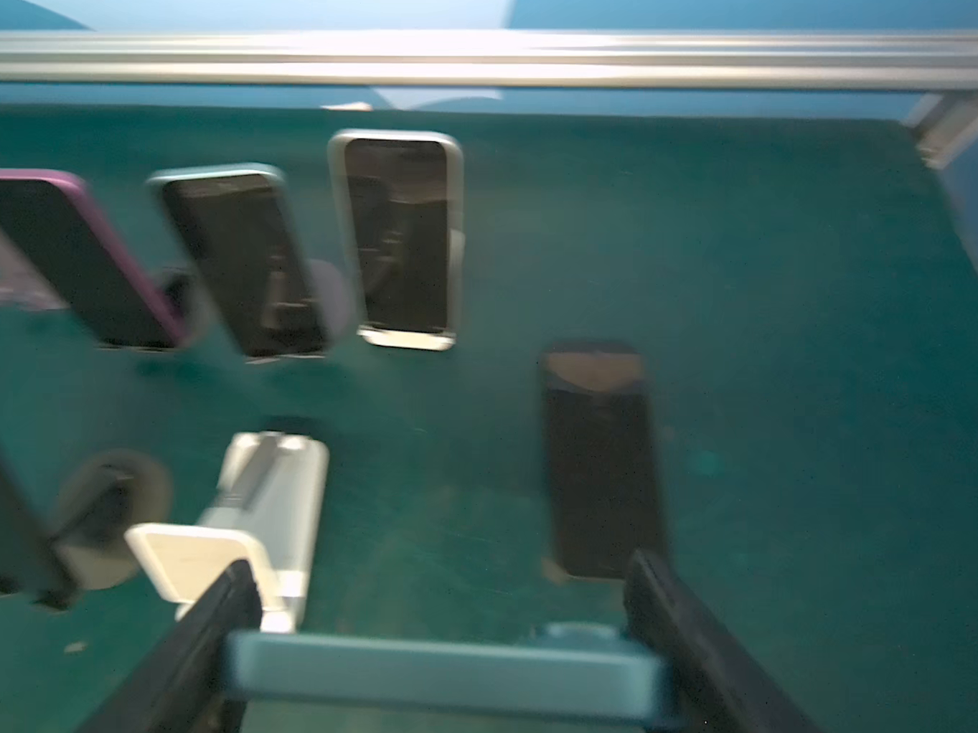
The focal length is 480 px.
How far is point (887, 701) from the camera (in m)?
0.264
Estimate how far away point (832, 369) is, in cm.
35.0
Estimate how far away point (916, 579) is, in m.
0.289
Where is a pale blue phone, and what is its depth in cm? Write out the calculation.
Location: (439, 675)
Edges: (225, 657), (669, 689)
Size in the image = √((669 - 225)² + (689 - 657)²) = 445 px
Real size ≈ 6.4 cm
Distance = focal length × real size / size in the image = 480 × 6.4 / 445 = 6.9 cm
